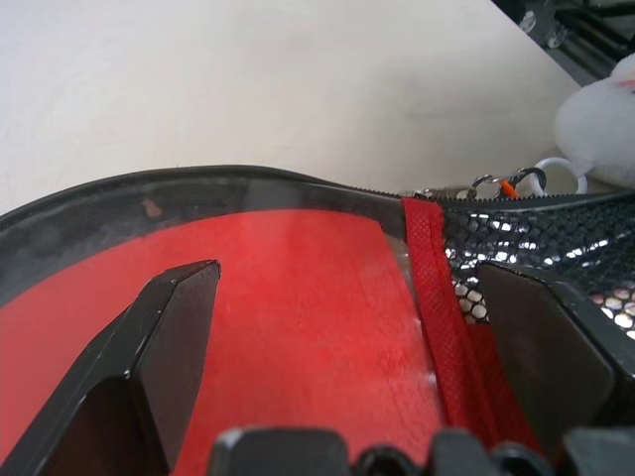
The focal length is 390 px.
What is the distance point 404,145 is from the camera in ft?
0.606

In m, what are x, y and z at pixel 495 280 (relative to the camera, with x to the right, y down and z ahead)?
(0.044, 0.010, 0.095)

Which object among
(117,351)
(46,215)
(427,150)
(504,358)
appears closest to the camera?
(117,351)

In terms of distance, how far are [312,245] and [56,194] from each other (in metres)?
0.086

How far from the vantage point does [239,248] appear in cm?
12.4

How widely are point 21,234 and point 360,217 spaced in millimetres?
107

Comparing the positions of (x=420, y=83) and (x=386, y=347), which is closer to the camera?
(x=386, y=347)

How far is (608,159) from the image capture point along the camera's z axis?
5.85 inches

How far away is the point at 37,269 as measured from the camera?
0.396ft

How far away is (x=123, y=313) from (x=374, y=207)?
0.270 ft

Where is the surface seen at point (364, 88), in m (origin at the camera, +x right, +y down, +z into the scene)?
(0.027, -0.086, 0.219)

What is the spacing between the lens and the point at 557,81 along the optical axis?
215mm

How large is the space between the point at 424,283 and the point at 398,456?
6.5cm

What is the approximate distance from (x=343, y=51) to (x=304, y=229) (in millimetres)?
171

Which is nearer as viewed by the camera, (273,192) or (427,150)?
(273,192)

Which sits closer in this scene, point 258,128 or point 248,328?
point 248,328

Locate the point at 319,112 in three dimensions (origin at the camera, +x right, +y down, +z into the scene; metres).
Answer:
(0.002, -0.068, 0.206)

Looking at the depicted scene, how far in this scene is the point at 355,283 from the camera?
11.5 centimetres

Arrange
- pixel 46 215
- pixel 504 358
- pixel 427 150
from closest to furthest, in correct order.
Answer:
pixel 504 358 → pixel 46 215 → pixel 427 150

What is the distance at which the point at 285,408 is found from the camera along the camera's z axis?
0.095 metres

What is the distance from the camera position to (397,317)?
0.108 meters

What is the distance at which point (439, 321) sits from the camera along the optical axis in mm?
106

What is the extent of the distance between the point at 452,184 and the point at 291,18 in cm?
19.7
